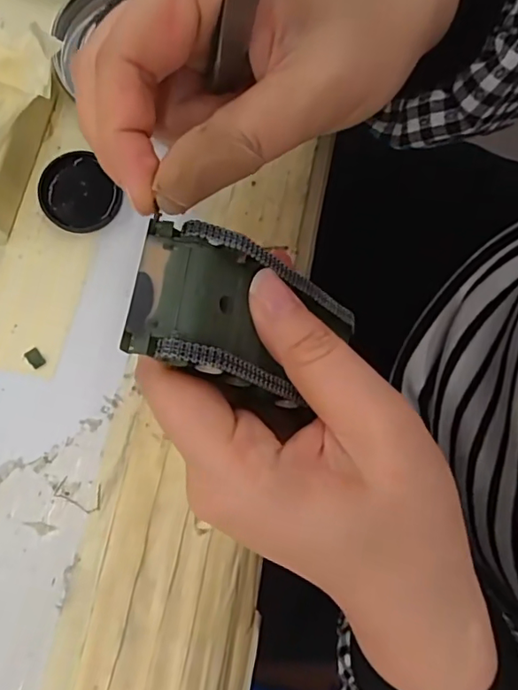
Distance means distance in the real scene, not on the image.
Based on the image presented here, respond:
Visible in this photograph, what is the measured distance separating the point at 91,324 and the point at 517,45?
188 millimetres

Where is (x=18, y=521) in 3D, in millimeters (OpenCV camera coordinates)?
(-98, 70, 213)

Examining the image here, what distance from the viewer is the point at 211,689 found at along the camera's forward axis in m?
0.21

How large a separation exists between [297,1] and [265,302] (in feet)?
0.28

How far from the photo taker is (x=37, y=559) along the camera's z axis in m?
0.21

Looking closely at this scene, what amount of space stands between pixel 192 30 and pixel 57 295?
0.12 m

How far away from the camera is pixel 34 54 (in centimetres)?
19.9

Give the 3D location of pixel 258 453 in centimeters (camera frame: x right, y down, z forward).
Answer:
(-0.1, 3.0, 15.6)

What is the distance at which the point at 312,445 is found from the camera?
6.64 inches

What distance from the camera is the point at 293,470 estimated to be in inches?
6.19

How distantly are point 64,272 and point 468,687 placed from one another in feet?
0.68

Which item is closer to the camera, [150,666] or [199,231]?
[199,231]

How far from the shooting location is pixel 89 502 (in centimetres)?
21.8

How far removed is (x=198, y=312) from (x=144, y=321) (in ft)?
0.05

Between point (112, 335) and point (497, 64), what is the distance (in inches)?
6.96

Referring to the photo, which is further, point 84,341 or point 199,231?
point 84,341

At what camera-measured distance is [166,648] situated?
20.8cm

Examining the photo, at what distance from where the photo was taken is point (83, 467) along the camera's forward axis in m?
0.22

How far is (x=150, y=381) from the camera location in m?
0.16

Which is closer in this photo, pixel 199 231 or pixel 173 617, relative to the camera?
pixel 199 231

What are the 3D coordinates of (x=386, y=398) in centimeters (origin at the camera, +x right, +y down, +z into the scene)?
(3.6, 1.5, 16.6)
